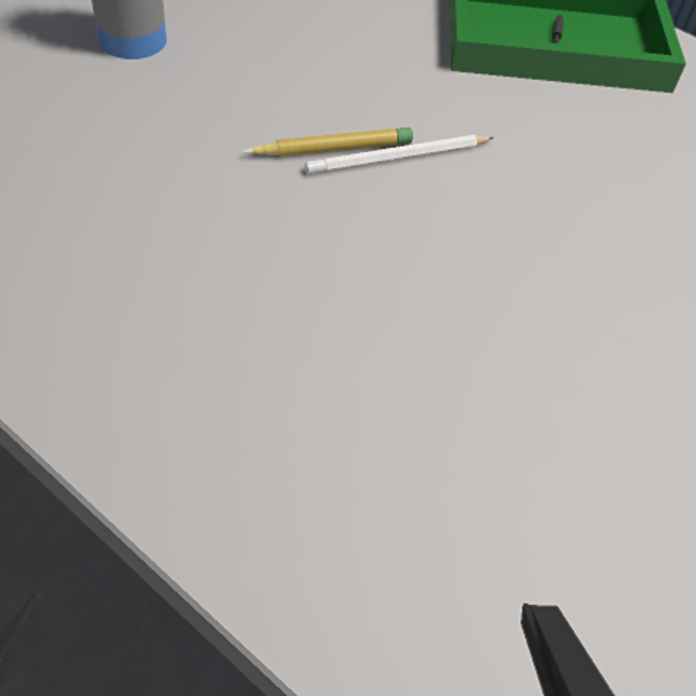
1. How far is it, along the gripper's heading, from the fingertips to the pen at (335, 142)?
353 mm
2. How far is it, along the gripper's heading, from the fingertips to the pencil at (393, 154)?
352 mm
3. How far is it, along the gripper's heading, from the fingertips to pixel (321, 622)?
131 mm
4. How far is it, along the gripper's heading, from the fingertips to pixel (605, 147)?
382 mm
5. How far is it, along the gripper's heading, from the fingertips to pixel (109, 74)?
402 mm
